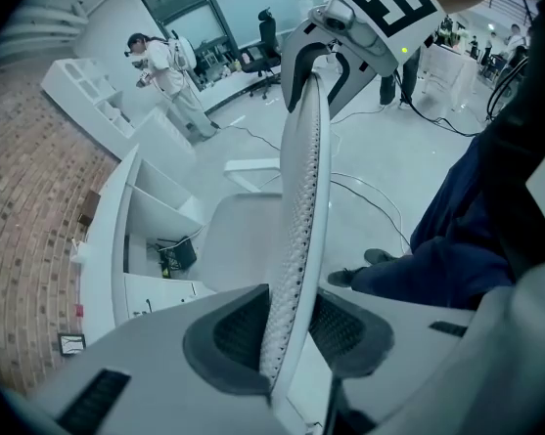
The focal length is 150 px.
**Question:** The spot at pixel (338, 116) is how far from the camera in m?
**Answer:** 1.22 m.

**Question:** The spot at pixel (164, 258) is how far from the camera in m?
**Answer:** 1.15 m.

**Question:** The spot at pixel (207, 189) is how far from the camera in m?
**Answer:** 1.38 m.

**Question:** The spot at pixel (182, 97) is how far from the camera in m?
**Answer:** 1.25 m.

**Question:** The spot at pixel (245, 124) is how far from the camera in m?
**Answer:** 1.65 m.

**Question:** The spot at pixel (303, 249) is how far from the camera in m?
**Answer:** 0.09 m.

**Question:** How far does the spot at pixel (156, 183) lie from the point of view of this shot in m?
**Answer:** 1.00 m.

